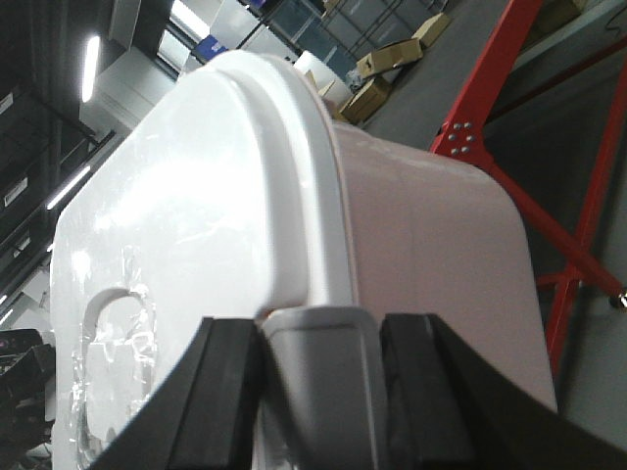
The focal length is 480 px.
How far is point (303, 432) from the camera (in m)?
0.101
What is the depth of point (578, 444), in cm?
6.6
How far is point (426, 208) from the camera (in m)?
0.197
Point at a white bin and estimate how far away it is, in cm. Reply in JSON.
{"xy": [242, 206], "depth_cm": 14.5}
